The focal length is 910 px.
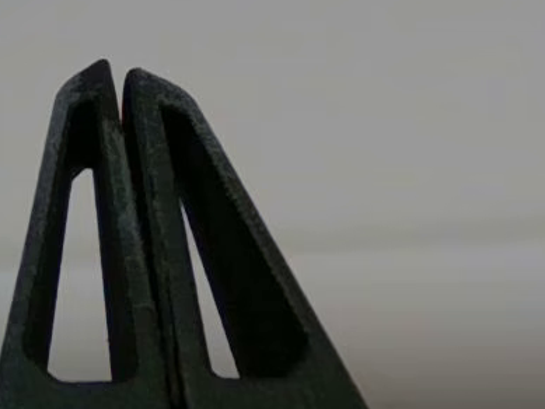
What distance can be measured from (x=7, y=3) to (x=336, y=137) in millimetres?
107

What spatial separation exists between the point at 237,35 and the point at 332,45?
2.8 cm

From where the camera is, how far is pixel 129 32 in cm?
26.5

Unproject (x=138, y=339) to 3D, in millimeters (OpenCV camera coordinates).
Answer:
(-13, 13, 85)

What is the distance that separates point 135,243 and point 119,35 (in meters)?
0.18

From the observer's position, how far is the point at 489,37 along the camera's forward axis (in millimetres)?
288

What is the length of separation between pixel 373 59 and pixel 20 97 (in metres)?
0.10

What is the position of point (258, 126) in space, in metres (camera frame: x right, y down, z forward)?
(-0.005, -0.021, 0.247)

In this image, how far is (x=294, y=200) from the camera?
23.2 cm

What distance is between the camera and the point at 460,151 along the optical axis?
254 millimetres

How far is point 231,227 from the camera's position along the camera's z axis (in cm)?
10.4

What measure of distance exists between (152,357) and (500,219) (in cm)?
17.1

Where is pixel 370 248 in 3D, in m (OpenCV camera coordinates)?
(0.022, 0.010, 0.225)

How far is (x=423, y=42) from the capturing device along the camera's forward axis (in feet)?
0.92

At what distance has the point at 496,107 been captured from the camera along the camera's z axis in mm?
268

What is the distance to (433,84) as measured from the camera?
0.27 m

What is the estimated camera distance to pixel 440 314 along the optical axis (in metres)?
0.21

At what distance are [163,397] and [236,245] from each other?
0.086 ft
